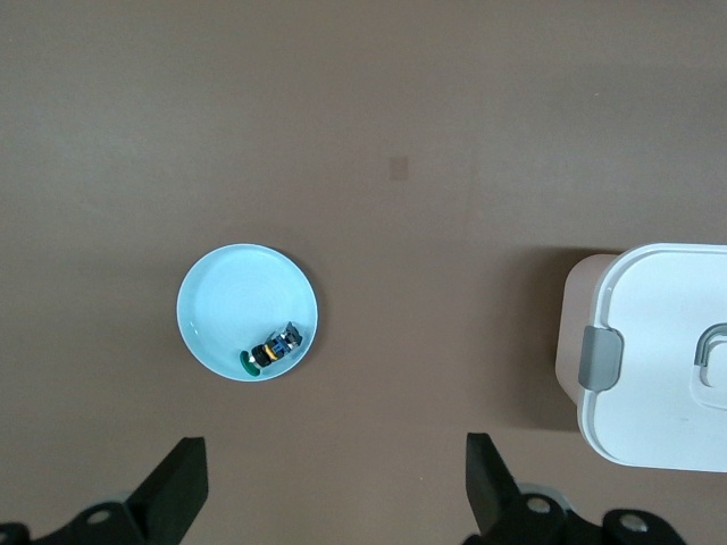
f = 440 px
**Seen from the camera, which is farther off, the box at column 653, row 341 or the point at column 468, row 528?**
The point at column 468, row 528.

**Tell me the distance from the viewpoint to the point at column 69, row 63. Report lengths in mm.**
547 millimeters.

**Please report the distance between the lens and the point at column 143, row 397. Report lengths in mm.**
610 millimeters.

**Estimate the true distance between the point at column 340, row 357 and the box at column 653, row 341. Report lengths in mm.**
364 millimeters.

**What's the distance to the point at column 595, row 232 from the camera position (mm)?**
571 millimeters.

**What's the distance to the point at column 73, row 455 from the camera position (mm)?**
624 millimeters.

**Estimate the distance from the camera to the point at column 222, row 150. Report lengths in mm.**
561 millimeters.

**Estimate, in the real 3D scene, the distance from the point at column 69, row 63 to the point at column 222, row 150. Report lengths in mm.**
216 millimeters.

